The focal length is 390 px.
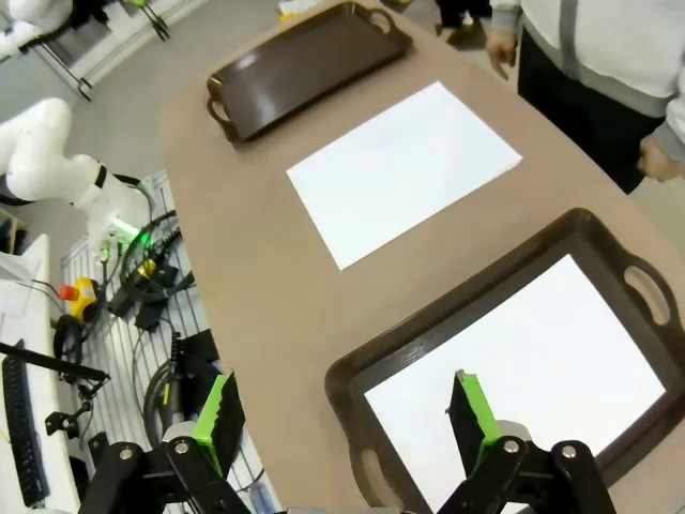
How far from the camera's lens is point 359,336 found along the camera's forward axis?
466mm

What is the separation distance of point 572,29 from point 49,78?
4.67m

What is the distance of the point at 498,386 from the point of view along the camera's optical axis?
39.1 cm

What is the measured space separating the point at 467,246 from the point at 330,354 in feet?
0.71

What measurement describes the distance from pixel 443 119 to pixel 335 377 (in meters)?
0.41

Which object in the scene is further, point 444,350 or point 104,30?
point 104,30

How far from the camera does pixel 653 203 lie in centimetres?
123.8

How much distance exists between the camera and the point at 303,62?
717 millimetres

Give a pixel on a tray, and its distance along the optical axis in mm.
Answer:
[451, 297], 429 mm

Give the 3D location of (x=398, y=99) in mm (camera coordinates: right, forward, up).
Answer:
(89, 604, 286)

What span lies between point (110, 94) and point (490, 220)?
3.94 m

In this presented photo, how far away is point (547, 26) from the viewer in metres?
0.49

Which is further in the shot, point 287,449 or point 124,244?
point 124,244

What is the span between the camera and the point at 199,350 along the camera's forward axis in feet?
2.19

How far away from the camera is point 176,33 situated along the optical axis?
3.11 m

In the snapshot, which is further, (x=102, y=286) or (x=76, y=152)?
(x=76, y=152)

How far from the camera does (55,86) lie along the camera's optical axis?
3.02 m

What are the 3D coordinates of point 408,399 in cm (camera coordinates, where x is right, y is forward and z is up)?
(7.1, 41.5, -14.8)
